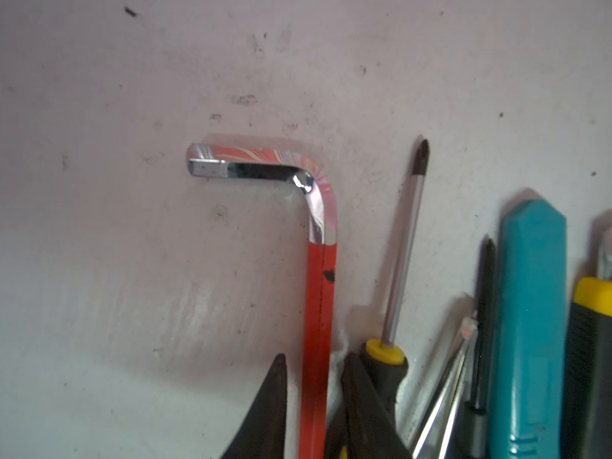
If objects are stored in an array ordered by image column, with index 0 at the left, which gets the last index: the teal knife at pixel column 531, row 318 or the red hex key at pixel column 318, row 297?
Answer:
The teal knife.
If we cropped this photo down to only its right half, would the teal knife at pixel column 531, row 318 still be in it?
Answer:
Yes.
